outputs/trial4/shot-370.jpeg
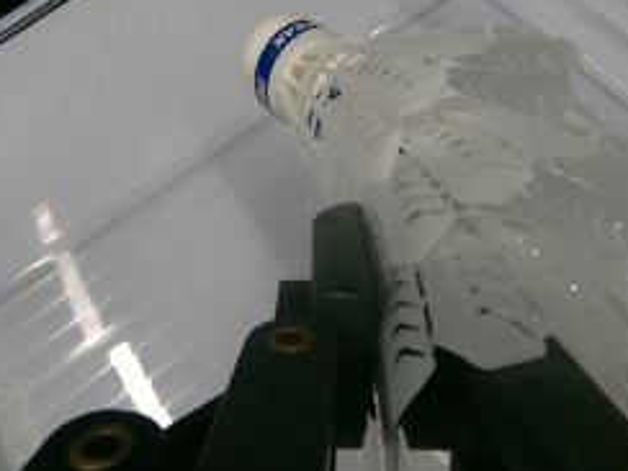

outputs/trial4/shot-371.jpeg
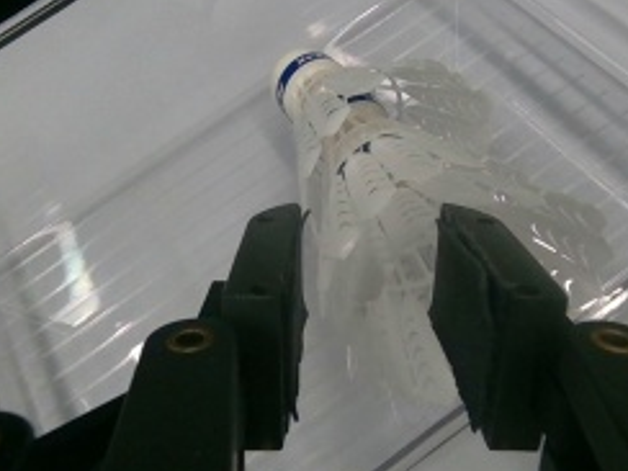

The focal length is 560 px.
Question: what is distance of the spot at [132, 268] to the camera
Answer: 8.2 inches.

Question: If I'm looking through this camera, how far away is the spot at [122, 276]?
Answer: 8.2 inches.

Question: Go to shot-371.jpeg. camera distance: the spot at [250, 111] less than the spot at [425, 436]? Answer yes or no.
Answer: No.

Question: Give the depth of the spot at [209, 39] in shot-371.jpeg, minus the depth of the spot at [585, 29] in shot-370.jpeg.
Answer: 2.4 inches.

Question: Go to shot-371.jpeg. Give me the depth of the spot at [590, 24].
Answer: 8.3 inches.

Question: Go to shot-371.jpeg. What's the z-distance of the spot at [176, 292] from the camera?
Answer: 7.9 inches.

